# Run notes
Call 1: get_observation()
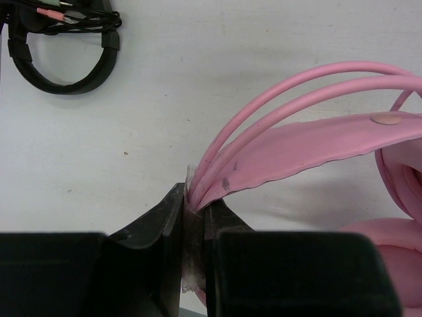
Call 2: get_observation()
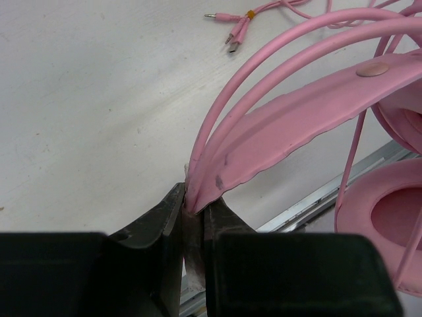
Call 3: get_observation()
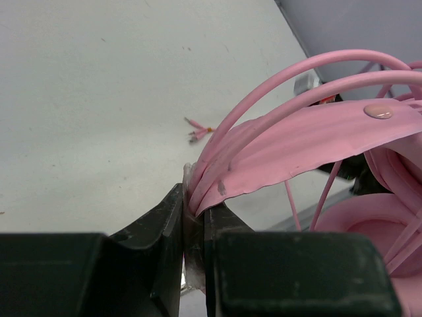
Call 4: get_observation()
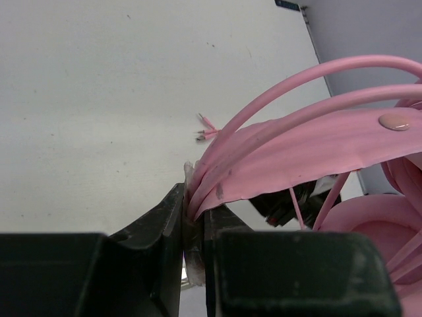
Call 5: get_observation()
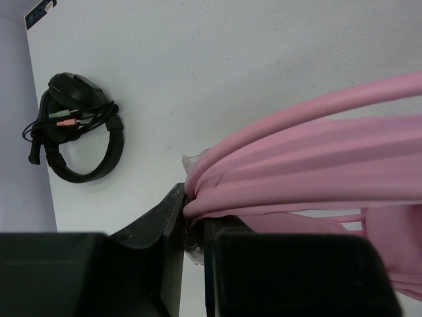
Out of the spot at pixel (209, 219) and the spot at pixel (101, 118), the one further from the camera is the spot at pixel (101, 118).
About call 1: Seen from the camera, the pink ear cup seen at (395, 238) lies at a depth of 19.7 centimetres.
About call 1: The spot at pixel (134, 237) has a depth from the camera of 7.4 centimetres.
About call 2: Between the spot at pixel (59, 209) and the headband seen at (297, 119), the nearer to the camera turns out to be the headband seen at (297, 119).
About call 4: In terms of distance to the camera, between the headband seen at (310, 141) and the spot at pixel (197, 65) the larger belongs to the spot at pixel (197, 65).
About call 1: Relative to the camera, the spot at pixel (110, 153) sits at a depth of 38.3 centimetres.
